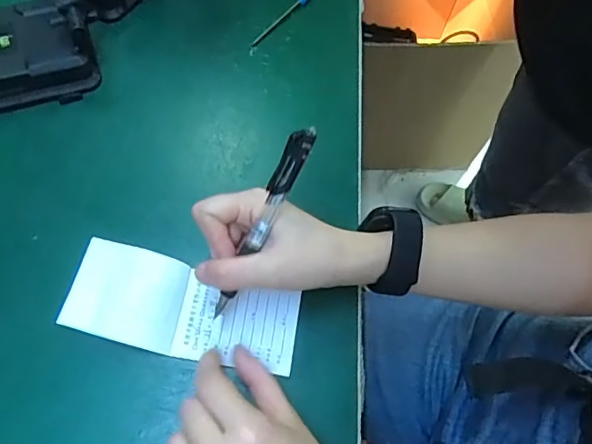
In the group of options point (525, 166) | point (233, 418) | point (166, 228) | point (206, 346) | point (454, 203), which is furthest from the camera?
point (454, 203)

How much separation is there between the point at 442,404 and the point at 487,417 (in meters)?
0.06

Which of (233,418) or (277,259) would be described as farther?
(277,259)

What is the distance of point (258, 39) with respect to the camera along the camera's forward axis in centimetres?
48.7

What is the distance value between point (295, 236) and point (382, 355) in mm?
257

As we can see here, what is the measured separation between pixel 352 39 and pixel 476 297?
0.893 feet

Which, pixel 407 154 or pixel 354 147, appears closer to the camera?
pixel 354 147

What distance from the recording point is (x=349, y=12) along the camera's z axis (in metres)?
0.51

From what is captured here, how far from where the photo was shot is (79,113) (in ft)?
1.45

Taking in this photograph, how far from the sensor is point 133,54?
46.9 cm

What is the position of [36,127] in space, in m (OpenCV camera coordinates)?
(-0.227, -0.082, 0.432)

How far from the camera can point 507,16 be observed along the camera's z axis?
108.7 cm

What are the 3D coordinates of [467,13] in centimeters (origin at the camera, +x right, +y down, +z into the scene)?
(39.3, -47.9, 118.1)

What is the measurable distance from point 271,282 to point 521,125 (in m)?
0.34

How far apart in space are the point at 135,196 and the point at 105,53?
15.4 cm

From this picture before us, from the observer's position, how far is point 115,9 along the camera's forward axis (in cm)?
48.0

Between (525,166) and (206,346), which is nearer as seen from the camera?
(206,346)

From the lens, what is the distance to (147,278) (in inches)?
14.76

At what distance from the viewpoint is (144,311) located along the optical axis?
14.49 inches

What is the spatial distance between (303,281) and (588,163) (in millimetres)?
325

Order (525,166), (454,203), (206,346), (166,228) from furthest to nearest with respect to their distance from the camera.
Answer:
(454,203)
(525,166)
(166,228)
(206,346)

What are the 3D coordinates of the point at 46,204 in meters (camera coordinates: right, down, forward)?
(-0.202, -0.014, 0.402)

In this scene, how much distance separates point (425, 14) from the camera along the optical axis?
4.299 feet
